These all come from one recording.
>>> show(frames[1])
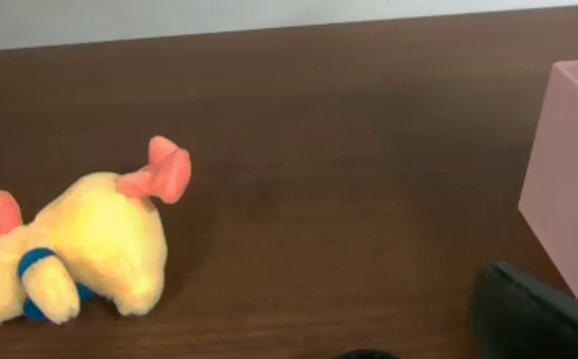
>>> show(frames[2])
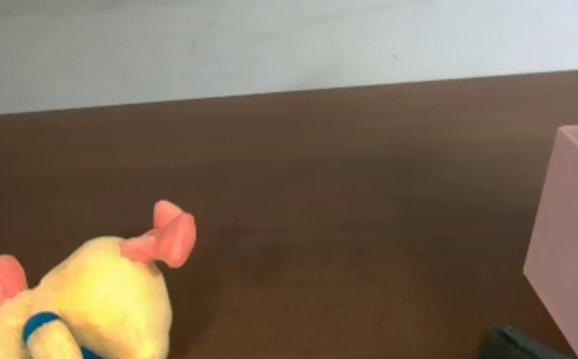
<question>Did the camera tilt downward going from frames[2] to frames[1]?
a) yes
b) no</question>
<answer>a</answer>
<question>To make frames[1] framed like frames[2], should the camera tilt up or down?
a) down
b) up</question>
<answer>b</answer>
